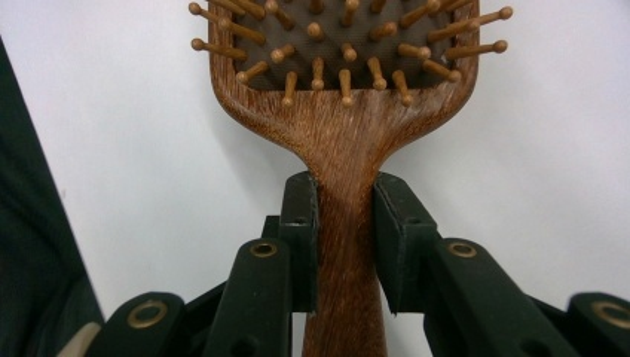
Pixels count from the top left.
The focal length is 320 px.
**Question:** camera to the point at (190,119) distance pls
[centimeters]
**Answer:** around 13.4 cm

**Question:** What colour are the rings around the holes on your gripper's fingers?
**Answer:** Brass or gold-coloured

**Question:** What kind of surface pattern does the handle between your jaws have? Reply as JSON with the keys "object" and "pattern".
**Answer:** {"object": "handle", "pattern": "streaky wood grain"}

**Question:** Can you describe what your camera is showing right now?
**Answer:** A wooden paddle hairbrush with rounded wooden pins is in view, its handle between the two dark jaws of my gripper. Behind it is a plain white surface, with something dark along the left edge.

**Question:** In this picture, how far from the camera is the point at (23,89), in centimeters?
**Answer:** around 13.6 cm

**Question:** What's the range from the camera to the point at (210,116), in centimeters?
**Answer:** around 13.4 cm

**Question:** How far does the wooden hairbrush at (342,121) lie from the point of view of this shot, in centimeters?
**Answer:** around 8.4 cm

